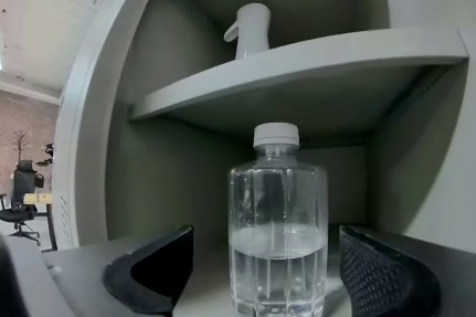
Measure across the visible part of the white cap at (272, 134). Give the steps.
Real span ≈ 3.6 cm
Opposite edges: (254, 135), (298, 133)
Apparent span = √((298 - 254)² + (135 - 133)²) = 44 px
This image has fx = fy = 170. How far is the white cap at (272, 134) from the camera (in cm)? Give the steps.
Depth = focal length · real span / apparent span = 170 · 3.6 / 44 = 13.9 cm
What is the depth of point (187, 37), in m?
0.23
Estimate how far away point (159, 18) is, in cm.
18.4
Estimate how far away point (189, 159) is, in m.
0.24
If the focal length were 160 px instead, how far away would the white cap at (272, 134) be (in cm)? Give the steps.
Depth = focal length · real span / apparent span = 160 · 3.6 / 44 = 13.1 cm
